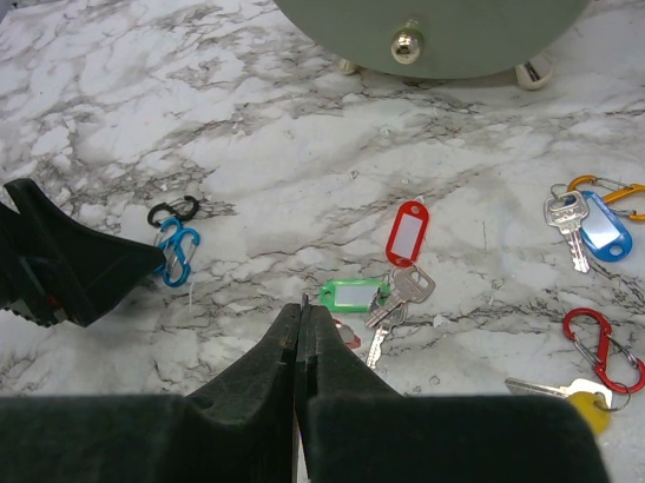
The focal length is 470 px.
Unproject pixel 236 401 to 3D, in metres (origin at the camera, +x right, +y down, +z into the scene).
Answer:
(-0.014, 0.025, 0.073)

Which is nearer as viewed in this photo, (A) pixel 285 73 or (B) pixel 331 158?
(B) pixel 331 158

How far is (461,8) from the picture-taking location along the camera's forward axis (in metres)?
0.286

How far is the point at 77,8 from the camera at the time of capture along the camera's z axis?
2.142 feet

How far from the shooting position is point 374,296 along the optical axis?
31.0 centimetres

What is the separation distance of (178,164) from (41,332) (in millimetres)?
194

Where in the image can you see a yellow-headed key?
(574, 399)

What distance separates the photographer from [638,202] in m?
0.278

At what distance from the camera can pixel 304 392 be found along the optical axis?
0.079 metres

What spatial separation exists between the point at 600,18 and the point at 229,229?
1.070 feet

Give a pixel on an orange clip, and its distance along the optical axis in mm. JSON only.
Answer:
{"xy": [617, 192], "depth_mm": 282}

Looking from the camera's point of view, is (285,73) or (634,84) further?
(285,73)

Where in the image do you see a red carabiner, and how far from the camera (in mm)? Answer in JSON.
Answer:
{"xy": [604, 349], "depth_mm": 250}

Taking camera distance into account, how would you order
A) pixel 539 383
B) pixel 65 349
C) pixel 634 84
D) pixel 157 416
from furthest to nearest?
1. pixel 65 349
2. pixel 634 84
3. pixel 539 383
4. pixel 157 416

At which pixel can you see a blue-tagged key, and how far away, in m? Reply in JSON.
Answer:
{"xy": [597, 232], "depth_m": 0.275}

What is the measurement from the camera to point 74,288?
0.979 ft

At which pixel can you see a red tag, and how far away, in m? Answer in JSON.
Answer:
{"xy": [409, 230], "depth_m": 0.319}

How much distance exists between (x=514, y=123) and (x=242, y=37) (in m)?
0.300

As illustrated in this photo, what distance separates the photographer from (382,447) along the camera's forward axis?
0.031 meters

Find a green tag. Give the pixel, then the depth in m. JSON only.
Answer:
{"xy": [350, 293], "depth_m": 0.316}

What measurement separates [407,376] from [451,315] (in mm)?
47

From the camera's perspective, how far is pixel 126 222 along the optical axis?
1.408ft

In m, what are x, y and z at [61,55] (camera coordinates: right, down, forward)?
(-0.341, -0.242, 0.609)
